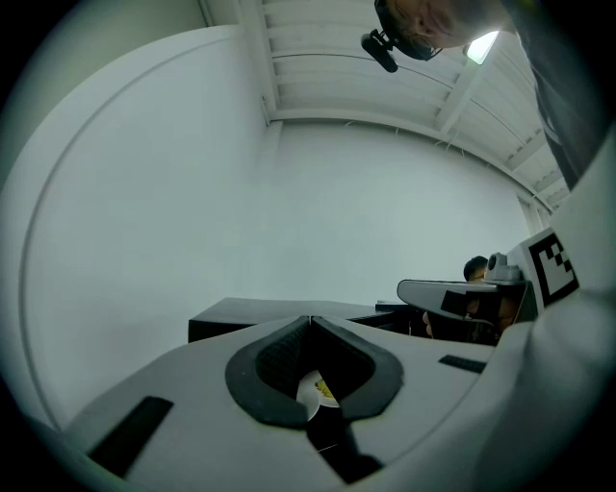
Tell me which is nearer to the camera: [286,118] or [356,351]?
[356,351]

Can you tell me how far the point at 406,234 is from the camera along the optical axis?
3.180 ft

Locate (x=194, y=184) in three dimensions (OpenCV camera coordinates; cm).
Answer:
(-50.0, -26.1, 50.9)

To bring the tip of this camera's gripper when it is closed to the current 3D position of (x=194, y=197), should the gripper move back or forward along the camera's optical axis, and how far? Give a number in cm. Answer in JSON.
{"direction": "forward", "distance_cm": 40.7}

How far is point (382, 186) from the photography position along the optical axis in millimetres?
1069

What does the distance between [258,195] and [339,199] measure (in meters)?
0.597

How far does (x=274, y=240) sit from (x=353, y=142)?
118.0cm

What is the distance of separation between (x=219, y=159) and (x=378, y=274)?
1.177 meters

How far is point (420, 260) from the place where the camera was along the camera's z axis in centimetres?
92.1

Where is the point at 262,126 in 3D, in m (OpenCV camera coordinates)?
(-0.449, -1.116, 1.106)

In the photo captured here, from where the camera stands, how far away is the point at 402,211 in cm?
101.5

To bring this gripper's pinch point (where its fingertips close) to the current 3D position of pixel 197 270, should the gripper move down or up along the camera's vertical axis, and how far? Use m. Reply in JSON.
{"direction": "down", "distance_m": 0.059}

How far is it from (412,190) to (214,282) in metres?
1.572

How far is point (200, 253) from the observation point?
565 millimetres

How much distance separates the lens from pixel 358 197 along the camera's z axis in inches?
41.02

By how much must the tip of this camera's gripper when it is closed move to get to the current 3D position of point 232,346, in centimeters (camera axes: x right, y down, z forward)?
(-4.7, -0.2, -5.0)

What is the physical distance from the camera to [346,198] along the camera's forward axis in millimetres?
1039

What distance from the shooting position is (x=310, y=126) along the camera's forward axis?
1263mm

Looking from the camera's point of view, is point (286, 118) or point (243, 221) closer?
point (243, 221)

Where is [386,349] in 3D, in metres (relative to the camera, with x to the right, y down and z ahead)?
(0.037, 0.050, 0.057)

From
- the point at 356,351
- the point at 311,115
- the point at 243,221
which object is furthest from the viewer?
the point at 311,115

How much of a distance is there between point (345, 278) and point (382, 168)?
100.1 centimetres

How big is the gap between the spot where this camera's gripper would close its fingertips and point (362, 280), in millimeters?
869

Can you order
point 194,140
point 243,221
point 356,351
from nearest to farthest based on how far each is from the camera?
point 356,351, point 194,140, point 243,221

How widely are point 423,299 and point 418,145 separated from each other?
6.408ft

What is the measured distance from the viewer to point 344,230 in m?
0.978

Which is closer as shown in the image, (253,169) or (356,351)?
(356,351)
